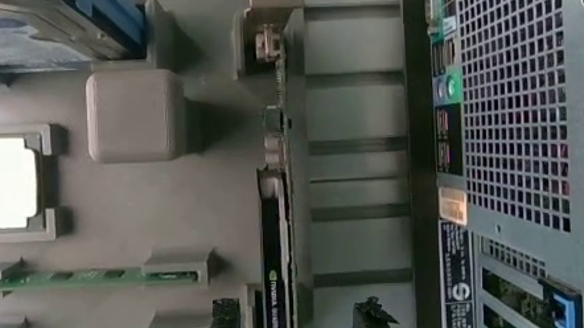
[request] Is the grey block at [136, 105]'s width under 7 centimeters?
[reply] yes
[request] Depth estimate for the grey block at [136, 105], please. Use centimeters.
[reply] 16.2
